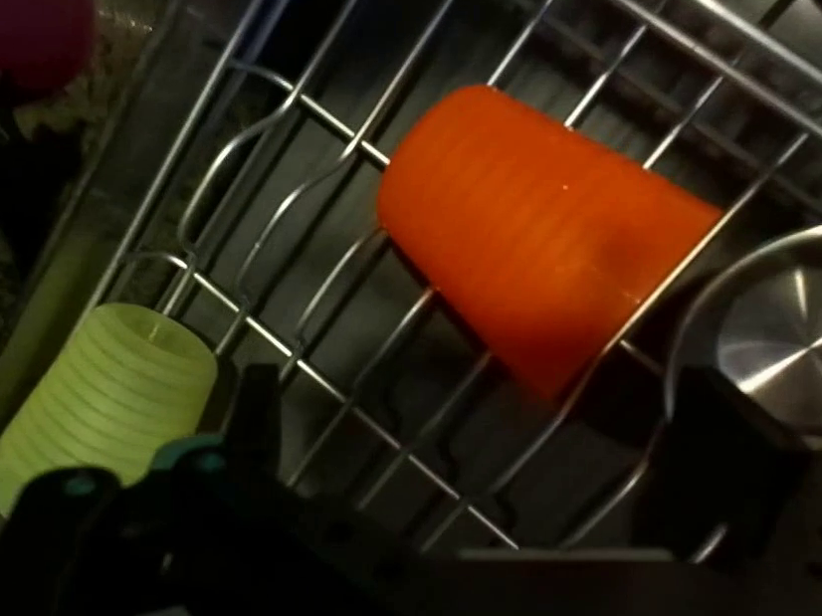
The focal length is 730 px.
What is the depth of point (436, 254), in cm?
22.6
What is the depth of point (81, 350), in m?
0.283
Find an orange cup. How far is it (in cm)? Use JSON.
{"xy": [544, 232], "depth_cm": 19.9}
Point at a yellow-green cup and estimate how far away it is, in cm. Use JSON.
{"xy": [115, 401], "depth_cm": 28.0}
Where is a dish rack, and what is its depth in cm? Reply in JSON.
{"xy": [505, 448], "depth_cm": 29.9}
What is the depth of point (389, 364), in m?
0.310
